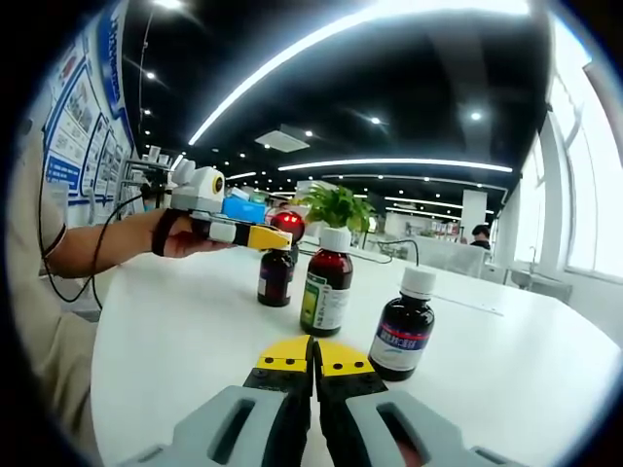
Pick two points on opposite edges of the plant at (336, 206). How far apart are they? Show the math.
Actual span: about 32.1 cm
Opposite edges: (303, 201), (369, 212)
Apparent span = sqrt((369 - 303)^2 + (212 - 201)^2) = 67 px
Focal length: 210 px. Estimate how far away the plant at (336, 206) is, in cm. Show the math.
Depth = focal length * actual span / apparent span = 210 * 32.1 / 67 = 100.6 cm
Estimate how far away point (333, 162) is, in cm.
458.9
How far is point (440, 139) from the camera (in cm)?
282.9
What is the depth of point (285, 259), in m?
0.264
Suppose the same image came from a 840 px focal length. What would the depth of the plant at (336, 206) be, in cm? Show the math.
Depth = focal length * actual span / apparent span = 840 * 32.1 / 67 = 402.4 cm
